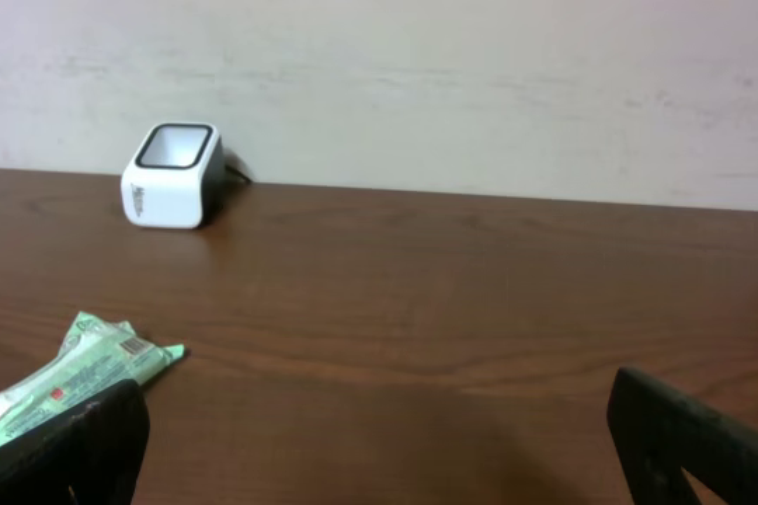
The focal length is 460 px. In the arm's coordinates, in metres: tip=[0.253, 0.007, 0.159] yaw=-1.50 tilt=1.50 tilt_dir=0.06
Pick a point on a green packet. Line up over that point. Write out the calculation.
Green packet: at (105, 357)
Going straight down, the gripper lands: below the picture
Error right in the picture ≈ -0.167 m
Error up in the picture ≈ 0.157 m
Picture right, in the arm's axes = (cos(yaw), sin(yaw)) = (cos(-1.50), sin(-1.50)) = (0.071, -0.997)
Picture up, in the arm's axes = (-sin(yaw), cos(yaw)) = (0.997, 0.071)
Move = error right × picture right + error up × picture up = -0.167 × (0.071, -0.997) + 0.157 × (0.997, 0.071) = (0.145, 0.178) m
Target = tip + move = (0.253, 0.007) + (0.145, 0.178) = (0.398, 0.185) m
Length of the move = √(0.145² + 0.178²) = 0.230 m
Lined up already (within 0.02 m)? 0.230 ≥ 0.02, so no
